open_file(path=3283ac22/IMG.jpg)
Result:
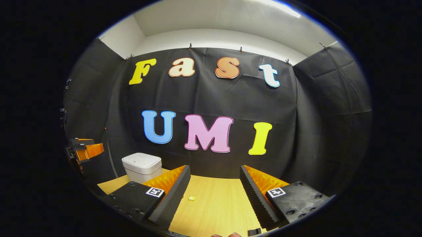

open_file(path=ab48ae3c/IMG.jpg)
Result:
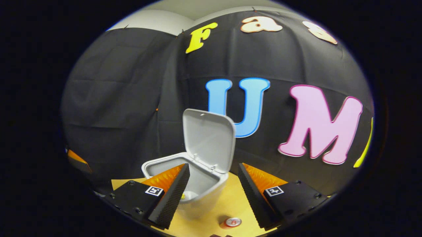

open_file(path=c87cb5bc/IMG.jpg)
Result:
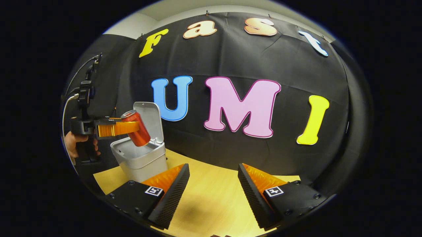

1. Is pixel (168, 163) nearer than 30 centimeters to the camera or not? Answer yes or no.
No.
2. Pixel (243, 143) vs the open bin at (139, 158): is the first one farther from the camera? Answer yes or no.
Yes.
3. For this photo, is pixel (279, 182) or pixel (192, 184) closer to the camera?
Pixel (279, 182), by the look of it.
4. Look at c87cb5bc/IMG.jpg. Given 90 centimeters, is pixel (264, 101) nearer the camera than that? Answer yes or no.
Yes.
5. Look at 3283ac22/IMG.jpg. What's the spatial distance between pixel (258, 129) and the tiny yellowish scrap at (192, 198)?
Estimated: 71.4 centimeters.
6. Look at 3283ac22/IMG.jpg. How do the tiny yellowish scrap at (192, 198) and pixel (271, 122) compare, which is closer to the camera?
The tiny yellowish scrap at (192, 198) is in front.
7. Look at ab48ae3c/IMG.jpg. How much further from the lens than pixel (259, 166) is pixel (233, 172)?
13.6 centimeters, approximately.
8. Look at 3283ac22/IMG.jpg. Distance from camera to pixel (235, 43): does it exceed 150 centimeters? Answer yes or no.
No.
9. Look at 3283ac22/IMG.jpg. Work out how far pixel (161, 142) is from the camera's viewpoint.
Pixel (161, 142) sits about 81.3 centimeters away.
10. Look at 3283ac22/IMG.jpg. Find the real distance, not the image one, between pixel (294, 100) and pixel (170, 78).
Close to 112.3 centimeters.
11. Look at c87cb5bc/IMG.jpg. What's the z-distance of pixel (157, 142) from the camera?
Approximately 39.5 centimeters.
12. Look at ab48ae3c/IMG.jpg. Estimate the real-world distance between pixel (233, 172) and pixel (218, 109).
My estimate is 44.7 centimeters.
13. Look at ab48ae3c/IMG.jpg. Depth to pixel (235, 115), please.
50.0 centimeters from the camera.
